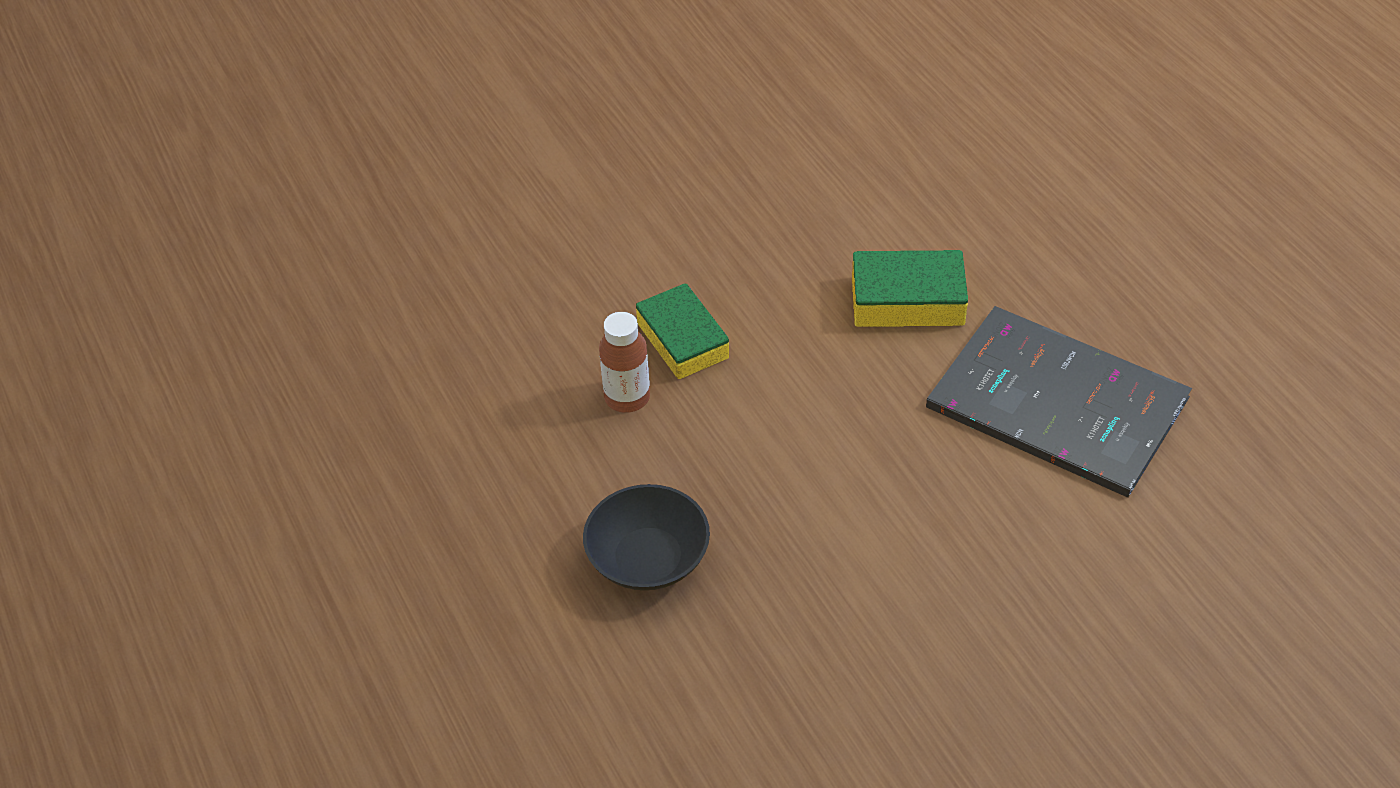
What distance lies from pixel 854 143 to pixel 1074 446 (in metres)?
0.462

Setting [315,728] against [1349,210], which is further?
[1349,210]

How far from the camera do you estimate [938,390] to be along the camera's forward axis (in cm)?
163.9

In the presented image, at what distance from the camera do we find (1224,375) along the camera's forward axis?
1.657 meters

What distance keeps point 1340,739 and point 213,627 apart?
36.53 inches

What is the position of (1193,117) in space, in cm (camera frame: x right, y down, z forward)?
(52.7, -29.5, 189.5)

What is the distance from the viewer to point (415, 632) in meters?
1.497

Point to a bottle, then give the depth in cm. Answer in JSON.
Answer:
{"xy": [624, 364], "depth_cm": 159.8}

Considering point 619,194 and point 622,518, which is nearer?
point 622,518

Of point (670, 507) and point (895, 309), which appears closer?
point (670, 507)

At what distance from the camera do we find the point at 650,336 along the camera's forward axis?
1.697 meters

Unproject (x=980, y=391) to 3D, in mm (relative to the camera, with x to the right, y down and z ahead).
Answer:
(258, -2, 1637)

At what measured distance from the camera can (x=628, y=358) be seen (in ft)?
5.237

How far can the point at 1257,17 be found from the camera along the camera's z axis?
6.573 feet

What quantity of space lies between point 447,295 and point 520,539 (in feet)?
1.029

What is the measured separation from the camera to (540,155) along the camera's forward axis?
188.7 cm

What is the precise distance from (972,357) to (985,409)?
0.211 feet

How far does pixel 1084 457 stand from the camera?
5.192 feet
